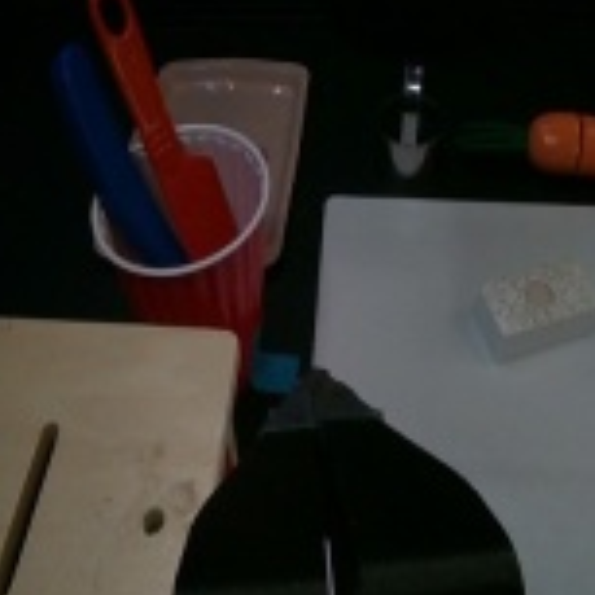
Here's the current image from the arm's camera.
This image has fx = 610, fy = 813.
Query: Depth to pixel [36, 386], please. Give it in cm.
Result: 27.1 centimeters
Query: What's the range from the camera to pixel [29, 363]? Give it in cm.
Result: 28.0 centimeters
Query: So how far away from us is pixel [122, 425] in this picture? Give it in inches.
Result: 10.1 inches
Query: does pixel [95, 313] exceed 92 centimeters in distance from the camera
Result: No
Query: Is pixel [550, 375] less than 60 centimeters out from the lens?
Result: Yes
